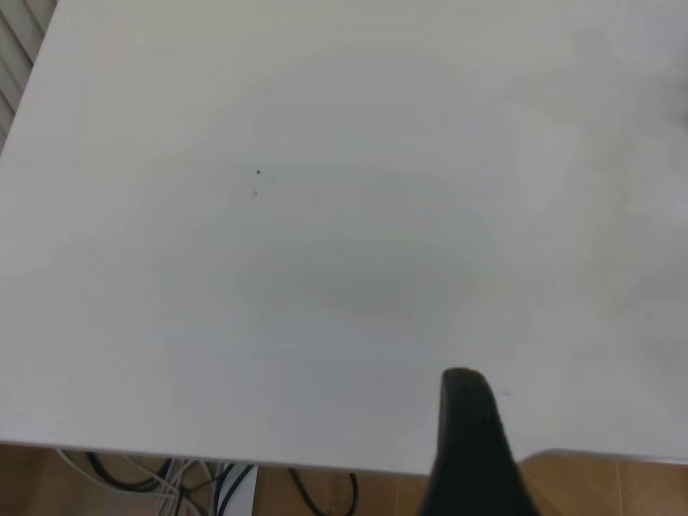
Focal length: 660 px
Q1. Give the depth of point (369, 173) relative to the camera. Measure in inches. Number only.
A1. 21.6

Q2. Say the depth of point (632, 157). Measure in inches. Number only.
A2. 21.9

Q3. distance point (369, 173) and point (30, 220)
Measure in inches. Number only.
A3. 10.7

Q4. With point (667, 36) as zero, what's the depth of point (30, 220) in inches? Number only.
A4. -3.5

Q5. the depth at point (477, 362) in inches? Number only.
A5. 18.8

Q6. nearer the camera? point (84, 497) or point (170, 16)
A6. point (170, 16)

